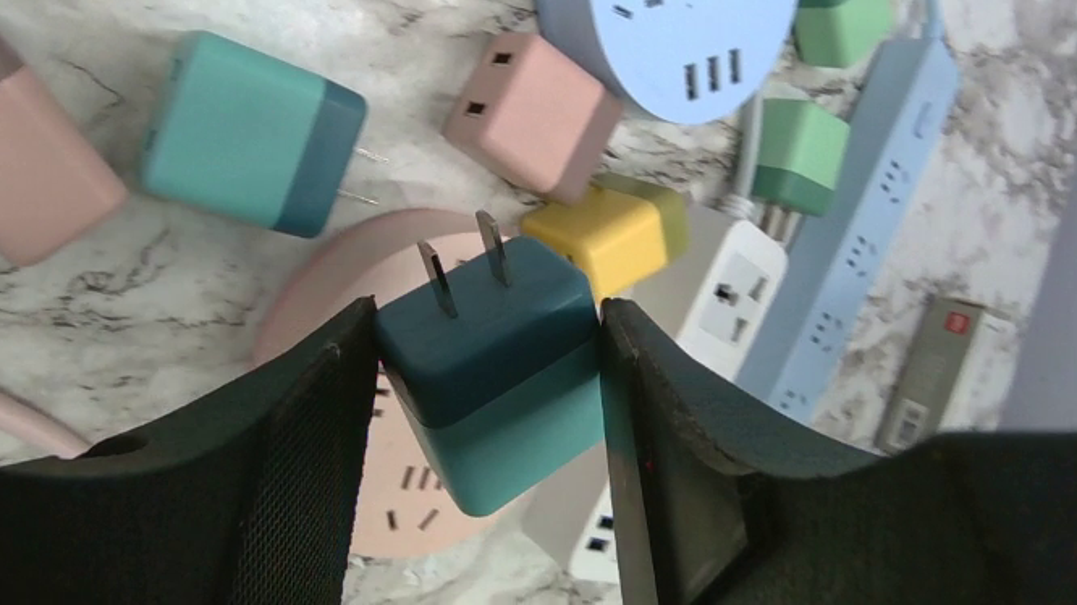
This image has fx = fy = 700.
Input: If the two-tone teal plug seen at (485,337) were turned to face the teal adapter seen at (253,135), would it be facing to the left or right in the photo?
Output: left
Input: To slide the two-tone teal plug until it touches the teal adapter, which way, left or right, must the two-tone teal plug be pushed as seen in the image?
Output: left
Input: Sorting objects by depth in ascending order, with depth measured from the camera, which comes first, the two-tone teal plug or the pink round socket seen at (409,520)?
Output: the two-tone teal plug
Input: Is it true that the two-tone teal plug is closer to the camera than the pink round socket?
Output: yes
